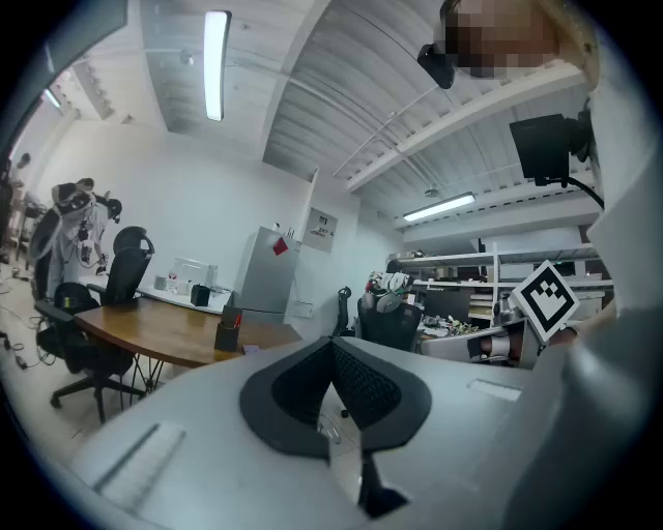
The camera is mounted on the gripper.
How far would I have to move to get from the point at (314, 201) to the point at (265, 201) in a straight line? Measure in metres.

Approximately 0.714 m.

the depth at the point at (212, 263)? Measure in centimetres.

Approximately 164.7 cm.

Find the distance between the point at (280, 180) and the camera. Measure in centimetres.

Approximately 215.7 cm.

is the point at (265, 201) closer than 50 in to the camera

No.

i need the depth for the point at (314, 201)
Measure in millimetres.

Approximately 2272 mm.

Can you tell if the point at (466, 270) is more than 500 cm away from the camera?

No.

